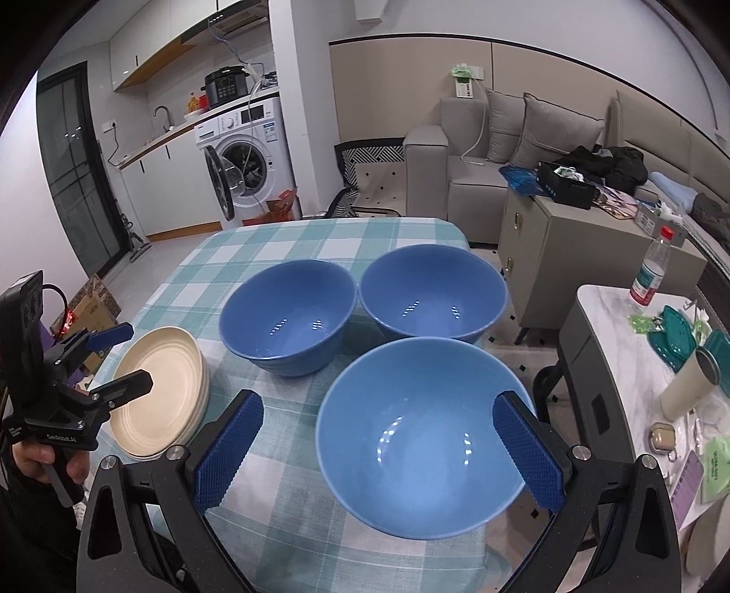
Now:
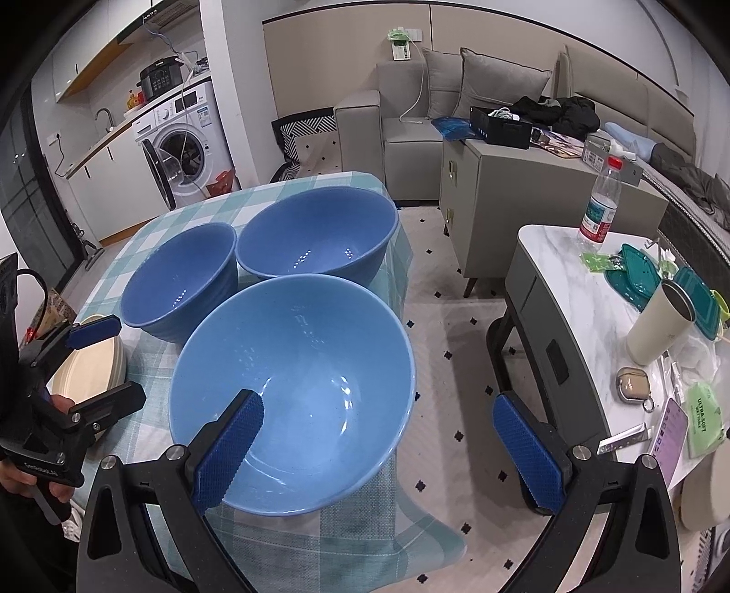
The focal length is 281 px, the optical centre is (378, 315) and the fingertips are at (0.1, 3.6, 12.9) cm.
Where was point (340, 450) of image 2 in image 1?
[456, 494]
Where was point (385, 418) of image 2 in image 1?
[501, 477]
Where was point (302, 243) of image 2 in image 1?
[411, 294]
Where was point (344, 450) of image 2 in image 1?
[460, 495]
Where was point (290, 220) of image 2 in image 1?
[403, 272]
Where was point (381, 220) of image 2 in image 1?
[492, 289]
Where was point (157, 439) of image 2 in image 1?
[265, 469]
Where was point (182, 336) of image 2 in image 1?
[294, 371]
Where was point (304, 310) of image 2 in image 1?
[436, 368]
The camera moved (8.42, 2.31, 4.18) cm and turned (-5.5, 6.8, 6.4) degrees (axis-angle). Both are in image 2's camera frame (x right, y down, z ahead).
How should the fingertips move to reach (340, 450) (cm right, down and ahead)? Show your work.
Match in image 1: (456, 494)
Lens distortion: too large to triangulate
Depth ≈ 18.2 cm
Right of the camera ≈ -2.7 cm
Down from the camera ≈ 9.6 cm
Offset = (right, down, depth) − fingertips = (-2.7, 9.6, 18.2) − (0.1, 3.6, 12.9) = (-2.8, 6.0, 5.3) cm
Between the fingers? no
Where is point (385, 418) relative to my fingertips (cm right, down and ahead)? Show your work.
Match in image 1: (501, 477)
Lens distortion: too large to triangulate
Depth ≈ 16.3 cm
Right of the camera ≈ 0.4 cm
Down from the camera ≈ 6.3 cm
Offset = (right, down, depth) − fingertips = (0.4, 6.3, 16.3) − (0.1, 3.6, 12.9) = (0.3, 2.7, 3.4) cm
Between the fingers? no
